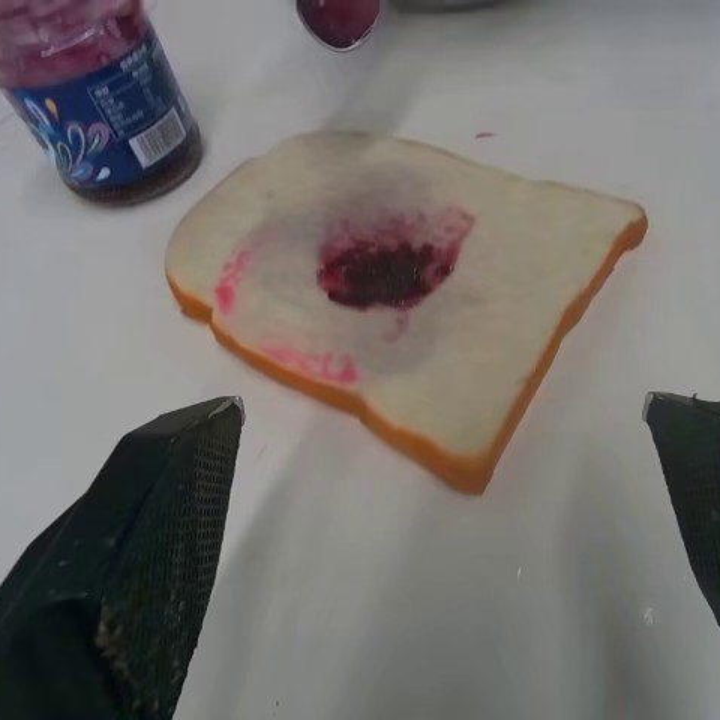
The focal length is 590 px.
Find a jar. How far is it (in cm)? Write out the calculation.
Location: (83, 68)
Edge pixels: (20, 115), (160, 45)
Span in pixels = √((160 − 20)² + (115 − 45)²) = 157 px
Actual span ≈ 5.3 cm
Distance from the camera = focal length × actual span / span in pixels = 590 × 5.3 / 157 = 19.9 cm
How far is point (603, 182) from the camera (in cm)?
20.3
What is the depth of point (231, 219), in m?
0.195
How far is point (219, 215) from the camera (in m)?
0.197
